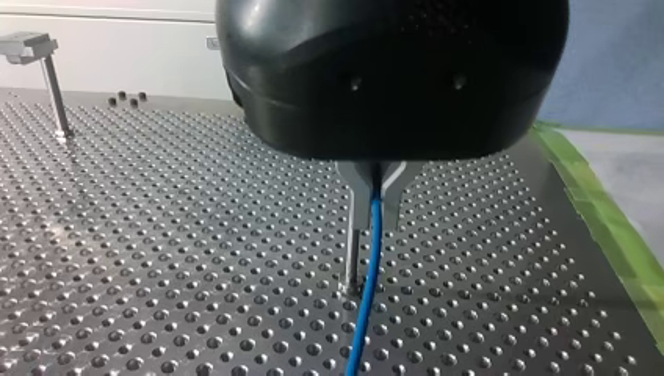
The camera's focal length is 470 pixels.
Seen from the camera, of point <101, 248> and point <350, 248> the further one is point <101, 248>.
The distance between the lens and point <436, 271> is 14.0 inches.
The distance from the camera to point <252, 240> is 15.1 inches.
Comparing point <414, 215> with point <342, 351>, the object at greater depth is point <414, 215>.
